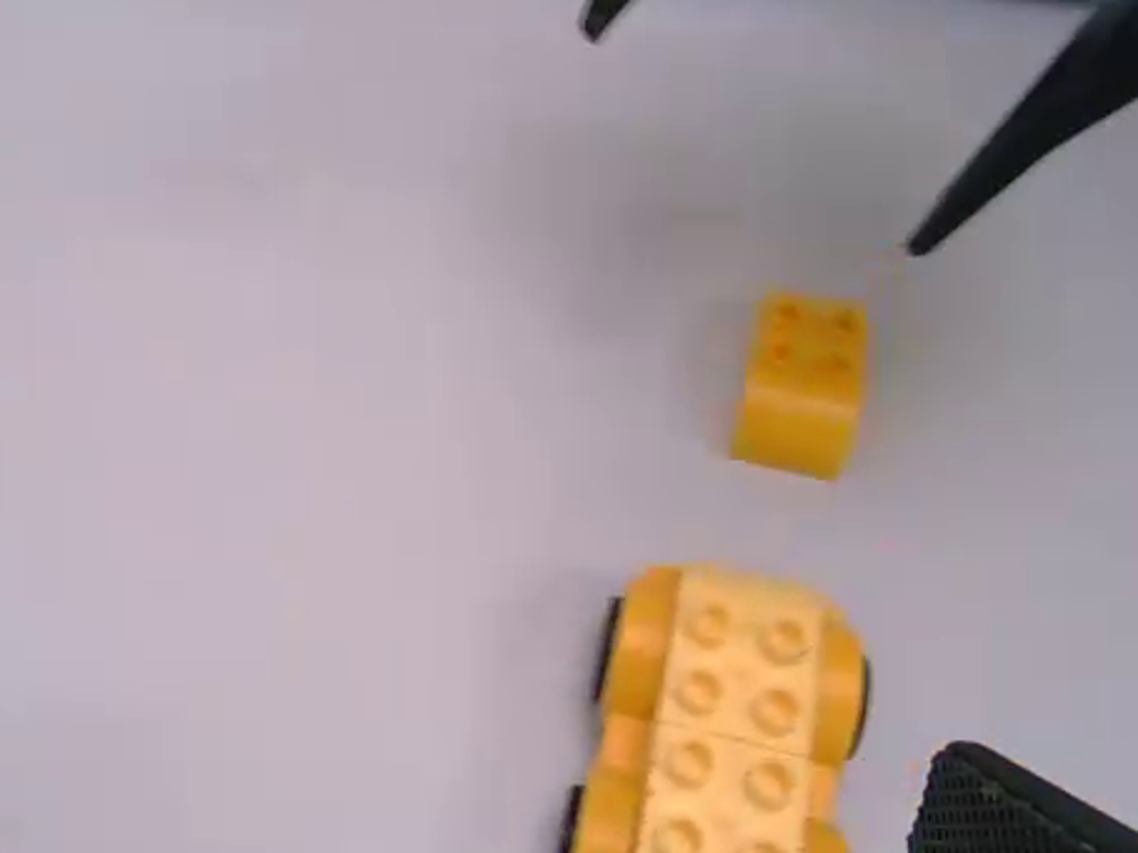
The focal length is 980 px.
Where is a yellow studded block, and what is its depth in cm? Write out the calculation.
Position in the image: (801, 408)
Opposite edges: (789, 468), (821, 301)
Apparent size = √((821 - 789)² + (468 - 301)²) = 170 px
Real size ≈ 5.1 cm
Depth = focal length × real size / apparent size = 980 × 5.1 / 170 = 29.4 cm
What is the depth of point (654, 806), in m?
0.195
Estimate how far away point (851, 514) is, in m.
0.274
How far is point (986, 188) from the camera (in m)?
0.214
